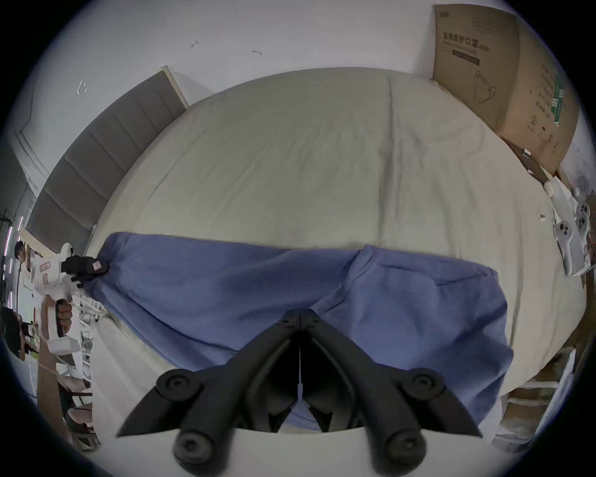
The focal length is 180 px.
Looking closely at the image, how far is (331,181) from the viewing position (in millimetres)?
217

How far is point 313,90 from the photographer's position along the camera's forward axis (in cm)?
41.1

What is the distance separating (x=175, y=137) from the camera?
490 millimetres

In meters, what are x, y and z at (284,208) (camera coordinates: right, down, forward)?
(-0.016, -0.036, 0.211)

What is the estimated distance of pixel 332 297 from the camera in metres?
0.149

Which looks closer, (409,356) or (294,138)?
(409,356)

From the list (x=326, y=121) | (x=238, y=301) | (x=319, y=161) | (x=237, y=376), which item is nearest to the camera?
(x=237, y=376)

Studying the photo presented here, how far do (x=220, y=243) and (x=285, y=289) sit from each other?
4.15 inches

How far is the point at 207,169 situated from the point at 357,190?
0.276 m

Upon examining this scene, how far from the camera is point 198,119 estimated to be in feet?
1.692

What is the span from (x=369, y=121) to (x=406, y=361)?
0.375 m

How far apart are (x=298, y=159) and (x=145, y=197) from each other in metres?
0.394

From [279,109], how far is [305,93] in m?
0.130

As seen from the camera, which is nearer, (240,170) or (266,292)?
(266,292)

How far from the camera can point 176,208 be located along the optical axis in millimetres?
263

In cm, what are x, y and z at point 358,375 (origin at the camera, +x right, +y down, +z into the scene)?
(2.1, 4.8, 4.8)

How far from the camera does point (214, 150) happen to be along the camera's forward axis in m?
0.329

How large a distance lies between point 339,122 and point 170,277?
0.385 meters

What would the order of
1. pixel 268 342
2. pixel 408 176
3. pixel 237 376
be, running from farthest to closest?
pixel 408 176, pixel 268 342, pixel 237 376

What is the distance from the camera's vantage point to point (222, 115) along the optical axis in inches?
17.49

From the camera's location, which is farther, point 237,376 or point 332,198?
point 332,198

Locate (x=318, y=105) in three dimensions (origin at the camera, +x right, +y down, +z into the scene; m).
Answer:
(0.048, -0.317, 0.341)

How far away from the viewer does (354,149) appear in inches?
9.42
